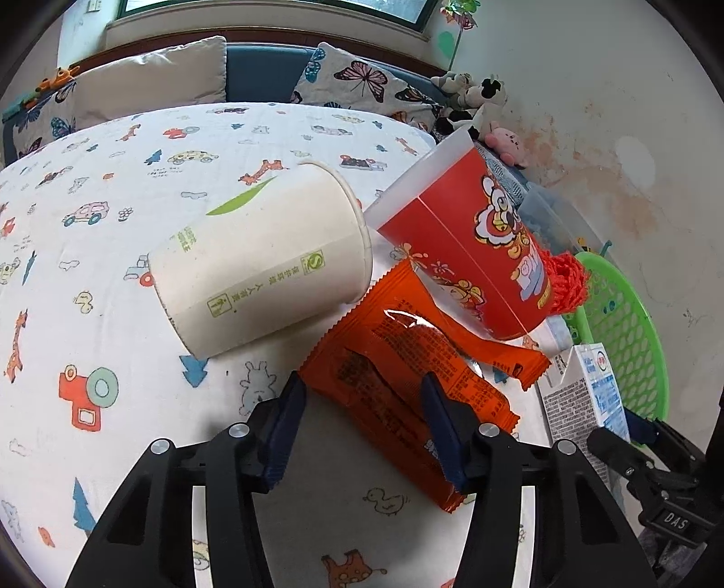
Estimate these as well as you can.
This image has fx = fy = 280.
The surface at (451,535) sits 10.2 cm from the camera.
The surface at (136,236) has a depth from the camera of 13.8 cm.
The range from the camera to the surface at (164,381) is 10.4 cm.
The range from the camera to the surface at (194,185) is 17.8 cm.
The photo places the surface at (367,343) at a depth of 12.7 cm.
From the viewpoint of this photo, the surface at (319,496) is 10.1 cm away.
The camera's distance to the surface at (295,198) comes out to 10.1 cm.
